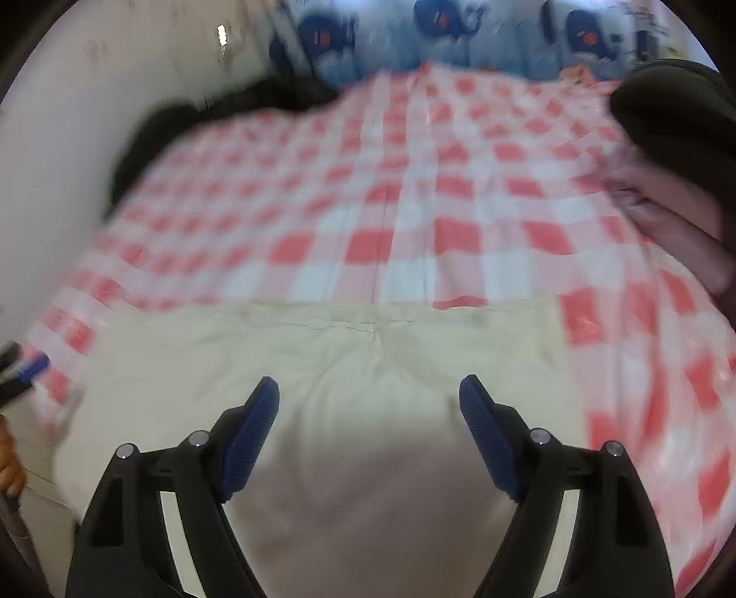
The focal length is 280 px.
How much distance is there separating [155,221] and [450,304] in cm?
67.2

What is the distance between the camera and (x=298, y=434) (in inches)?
8.21

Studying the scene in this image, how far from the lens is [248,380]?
0.829ft

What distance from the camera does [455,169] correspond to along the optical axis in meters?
0.389

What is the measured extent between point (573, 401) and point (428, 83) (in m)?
0.771

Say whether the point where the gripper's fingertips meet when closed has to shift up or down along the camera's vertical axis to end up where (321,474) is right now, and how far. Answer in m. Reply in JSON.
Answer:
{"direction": "down", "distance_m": 0.091}

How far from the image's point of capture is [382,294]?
0.278 m

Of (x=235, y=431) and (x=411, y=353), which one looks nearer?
(x=235, y=431)

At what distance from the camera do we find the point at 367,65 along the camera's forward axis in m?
0.700

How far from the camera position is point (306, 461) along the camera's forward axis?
0.193 metres

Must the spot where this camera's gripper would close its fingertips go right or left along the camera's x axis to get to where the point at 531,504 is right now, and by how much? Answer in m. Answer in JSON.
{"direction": "right", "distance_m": 0.039}

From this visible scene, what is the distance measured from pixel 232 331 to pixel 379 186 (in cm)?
30.3

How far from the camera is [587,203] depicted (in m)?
0.267

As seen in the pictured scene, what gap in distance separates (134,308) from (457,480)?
0.531 meters

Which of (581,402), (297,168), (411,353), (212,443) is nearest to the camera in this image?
(212,443)

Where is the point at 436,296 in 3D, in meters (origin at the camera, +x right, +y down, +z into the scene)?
(0.062, -0.010, 0.257)

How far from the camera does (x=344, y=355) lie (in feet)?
0.810

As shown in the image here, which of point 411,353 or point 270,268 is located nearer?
point 411,353

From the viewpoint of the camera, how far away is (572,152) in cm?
33.5

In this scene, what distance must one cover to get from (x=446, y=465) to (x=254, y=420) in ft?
0.474

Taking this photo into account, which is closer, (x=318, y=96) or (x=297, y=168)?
(x=297, y=168)

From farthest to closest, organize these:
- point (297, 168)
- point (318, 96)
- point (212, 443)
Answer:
point (318, 96), point (297, 168), point (212, 443)

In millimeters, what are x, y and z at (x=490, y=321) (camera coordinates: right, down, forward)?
(103, 12, 225)

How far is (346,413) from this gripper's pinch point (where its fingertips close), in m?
0.097

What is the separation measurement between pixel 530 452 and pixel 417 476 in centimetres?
12.8

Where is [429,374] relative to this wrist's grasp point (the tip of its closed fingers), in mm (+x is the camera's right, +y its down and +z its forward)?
(46, 17, 86)

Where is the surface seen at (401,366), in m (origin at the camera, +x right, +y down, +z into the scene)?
(0.026, 0.048, 0.225)
